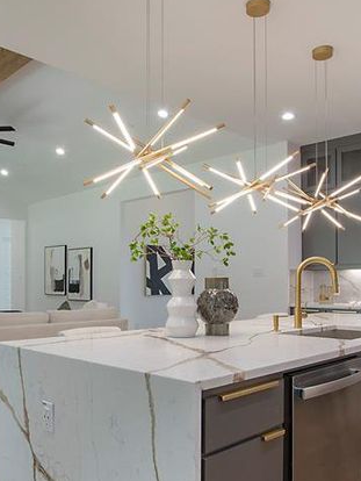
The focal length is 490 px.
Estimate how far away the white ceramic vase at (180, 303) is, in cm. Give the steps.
Edge pixels: (179, 260), (182, 337)
True span ≈ 35.7 cm
Apparent span = √((182 − 179)² + (337 − 260)²) = 77 px
Distance from the camera = focal length × true span / apparent span = 490 × 35.7 / 77 = 227.2 cm
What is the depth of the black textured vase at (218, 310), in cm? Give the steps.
Edge pixels: (217, 277), (217, 336)
True span ≈ 28.2 cm
Apparent span = 336 − 277 = 59 px
Distance from the camera = focal length × true span / apparent span = 490 × 28.2 / 59 = 234.2 cm
